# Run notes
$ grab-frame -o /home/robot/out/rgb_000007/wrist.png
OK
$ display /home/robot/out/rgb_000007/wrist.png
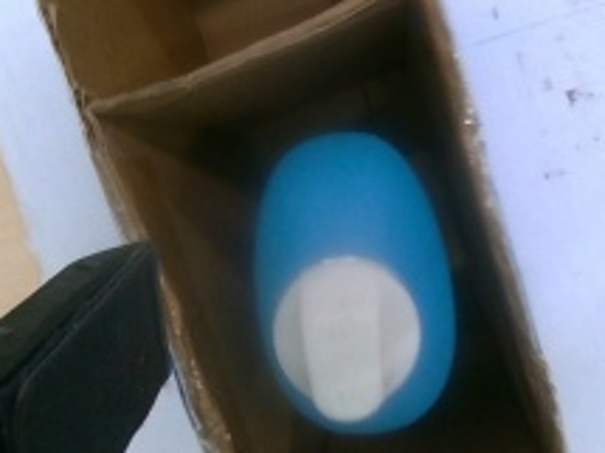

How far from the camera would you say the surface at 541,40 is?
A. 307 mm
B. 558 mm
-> A. 307 mm
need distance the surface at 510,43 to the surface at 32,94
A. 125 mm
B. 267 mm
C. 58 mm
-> B. 267 mm
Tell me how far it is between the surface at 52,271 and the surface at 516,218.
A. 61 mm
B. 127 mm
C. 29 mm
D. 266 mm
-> D. 266 mm
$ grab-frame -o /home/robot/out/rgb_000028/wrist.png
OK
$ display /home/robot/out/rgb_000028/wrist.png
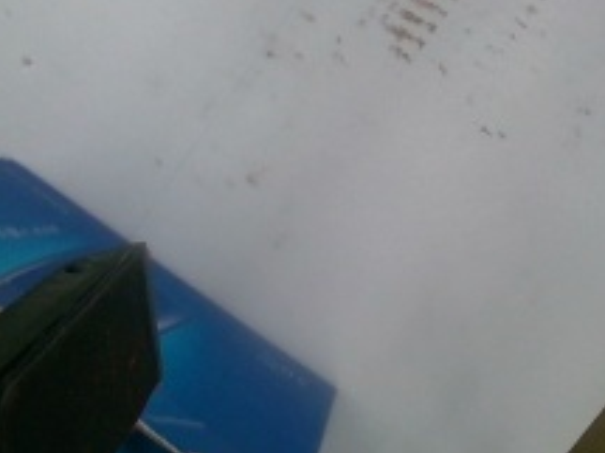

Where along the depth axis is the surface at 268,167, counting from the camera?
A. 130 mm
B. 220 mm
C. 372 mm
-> C. 372 mm
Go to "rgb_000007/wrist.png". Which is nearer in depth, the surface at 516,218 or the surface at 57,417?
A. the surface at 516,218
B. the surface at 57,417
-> B. the surface at 57,417
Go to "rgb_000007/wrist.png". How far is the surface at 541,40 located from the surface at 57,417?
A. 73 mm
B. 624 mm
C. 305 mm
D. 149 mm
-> C. 305 mm
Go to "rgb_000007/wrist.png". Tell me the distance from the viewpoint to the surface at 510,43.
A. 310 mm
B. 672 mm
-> A. 310 mm
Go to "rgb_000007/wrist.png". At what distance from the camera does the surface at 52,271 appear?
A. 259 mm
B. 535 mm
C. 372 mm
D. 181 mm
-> C. 372 mm
